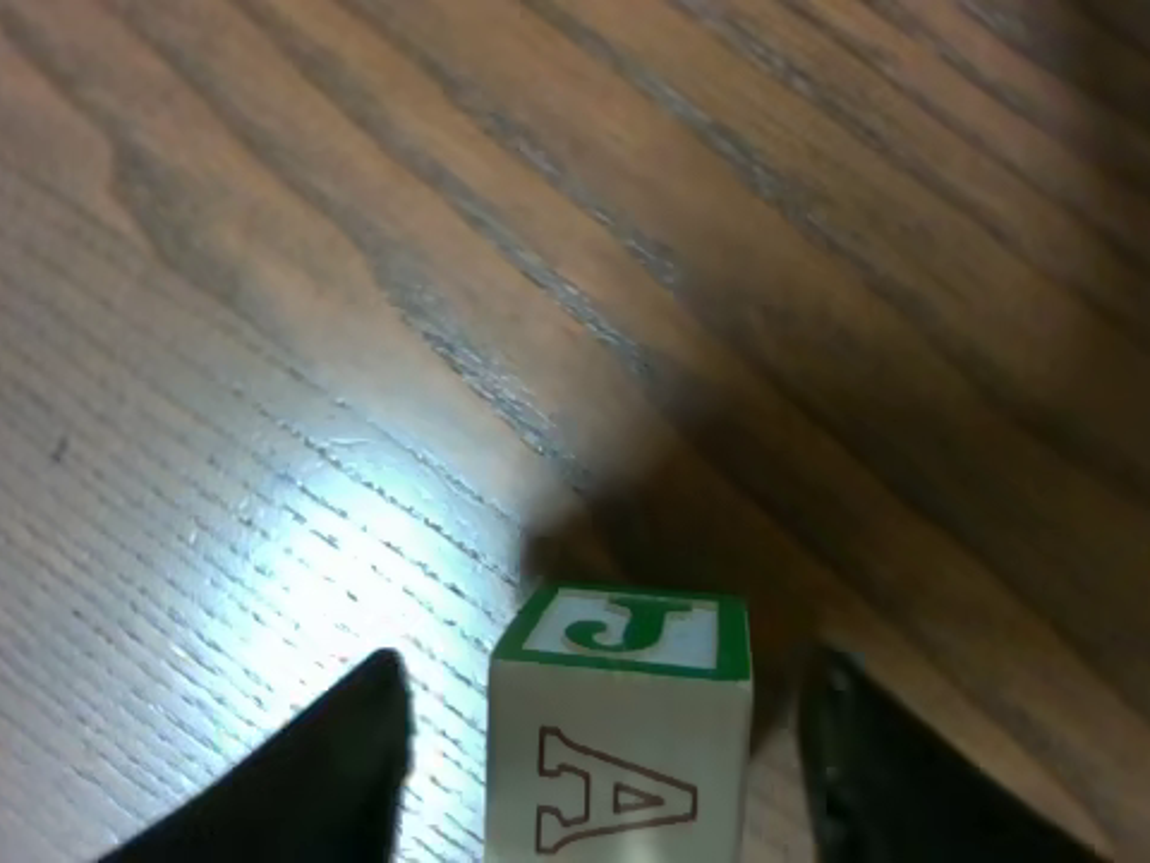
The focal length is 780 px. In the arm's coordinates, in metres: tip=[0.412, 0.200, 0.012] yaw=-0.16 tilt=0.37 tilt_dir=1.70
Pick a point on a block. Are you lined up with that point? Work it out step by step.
Block: at (621, 734)
Spot straight below the gripper: (587, 713)
Gap right in the picture ≈ 0.005 m
Gap up in the picture ≈ 0.004 m
Picture right, in the arm's axes = (cos(yaw), sin(yaw)) = (cos(-0.16), sin(-0.16)) = (0.987, -0.159)
Picture up, in the arm's axes = (-sin(yaw), cos(yaw)) = (0.159, 0.987)
Move = gap right × picture right + gap up × picture up = 0.005 × (0.987, -0.159) + 0.004 × (0.159, 0.987) = (0.006, 0.003) m
New position = tip + move = (0.412, 0.200) + (0.006, 0.003) = (0.418, 0.203) m
Distance to move = √(0.006² + 0.003²) = 0.007 m
Lined up (within 0.02 m)? 0.007 < 0.02, so yes
